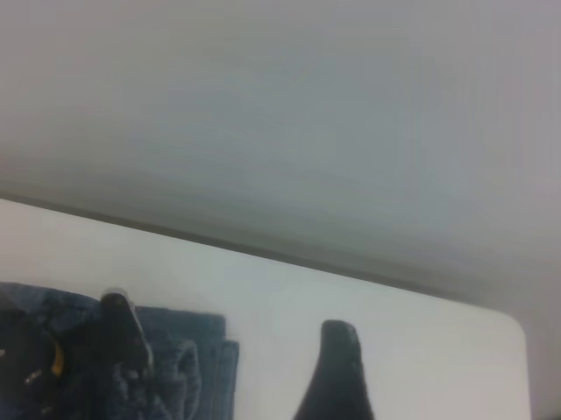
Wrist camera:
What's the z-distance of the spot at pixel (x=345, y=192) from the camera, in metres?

0.662m

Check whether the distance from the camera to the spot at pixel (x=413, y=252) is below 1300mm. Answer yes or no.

yes

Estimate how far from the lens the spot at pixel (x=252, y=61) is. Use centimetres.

51.0cm

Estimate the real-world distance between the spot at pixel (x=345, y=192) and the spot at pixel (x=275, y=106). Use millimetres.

162mm

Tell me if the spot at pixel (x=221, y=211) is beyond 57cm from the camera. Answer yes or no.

yes

